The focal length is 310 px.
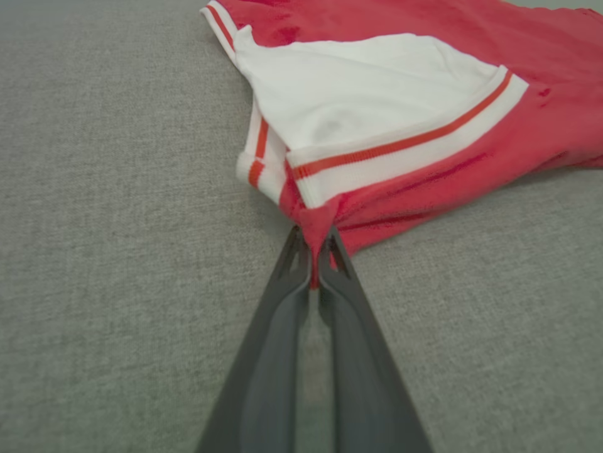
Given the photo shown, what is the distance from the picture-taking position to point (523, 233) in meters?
0.13

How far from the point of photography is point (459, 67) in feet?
0.54

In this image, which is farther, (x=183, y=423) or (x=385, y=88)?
(x=385, y=88)

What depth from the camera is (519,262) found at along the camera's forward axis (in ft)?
0.40

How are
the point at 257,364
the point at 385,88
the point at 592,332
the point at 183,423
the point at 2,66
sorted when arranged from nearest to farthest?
the point at 257,364 < the point at 183,423 < the point at 592,332 < the point at 385,88 < the point at 2,66

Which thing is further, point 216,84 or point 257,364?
point 216,84

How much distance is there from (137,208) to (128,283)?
0.101 ft

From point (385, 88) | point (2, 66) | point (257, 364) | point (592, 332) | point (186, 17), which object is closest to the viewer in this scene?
point (257, 364)

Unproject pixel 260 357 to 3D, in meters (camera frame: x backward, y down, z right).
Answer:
(-0.063, 0.026, -0.008)

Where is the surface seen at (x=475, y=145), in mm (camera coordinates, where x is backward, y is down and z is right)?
(-136, -37, 79)

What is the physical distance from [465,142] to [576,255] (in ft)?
0.22

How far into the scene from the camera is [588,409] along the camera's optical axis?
0.10 meters

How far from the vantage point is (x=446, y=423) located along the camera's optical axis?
0.09m

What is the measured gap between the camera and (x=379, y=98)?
0.463ft

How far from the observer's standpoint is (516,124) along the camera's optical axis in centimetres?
15.1

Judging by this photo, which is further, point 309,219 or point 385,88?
point 385,88

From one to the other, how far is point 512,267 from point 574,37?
0.22 metres

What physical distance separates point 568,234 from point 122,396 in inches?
7.04

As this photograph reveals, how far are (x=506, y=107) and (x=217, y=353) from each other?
0.571 feet

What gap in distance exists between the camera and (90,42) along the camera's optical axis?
7.26 inches

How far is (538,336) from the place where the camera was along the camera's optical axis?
0.351 ft

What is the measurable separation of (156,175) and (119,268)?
0.138 ft

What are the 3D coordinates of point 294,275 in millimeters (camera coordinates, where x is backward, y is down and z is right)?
(-82, 13, -2)
